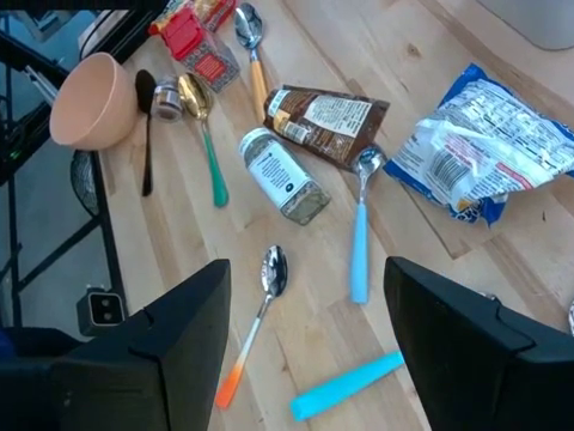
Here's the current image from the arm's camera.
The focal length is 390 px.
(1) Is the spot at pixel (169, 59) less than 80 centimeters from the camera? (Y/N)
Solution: Y
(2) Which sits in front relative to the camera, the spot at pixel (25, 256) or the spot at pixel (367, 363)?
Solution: I'd say the spot at pixel (367, 363).
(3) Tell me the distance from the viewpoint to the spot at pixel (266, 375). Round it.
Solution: Close to 38 centimeters.
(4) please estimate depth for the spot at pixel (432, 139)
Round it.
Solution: The camera is 30 centimeters from the spot at pixel (432, 139).
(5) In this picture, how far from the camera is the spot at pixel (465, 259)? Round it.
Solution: The spot at pixel (465, 259) sits about 32 centimeters away.
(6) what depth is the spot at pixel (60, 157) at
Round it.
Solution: 240 centimeters from the camera.
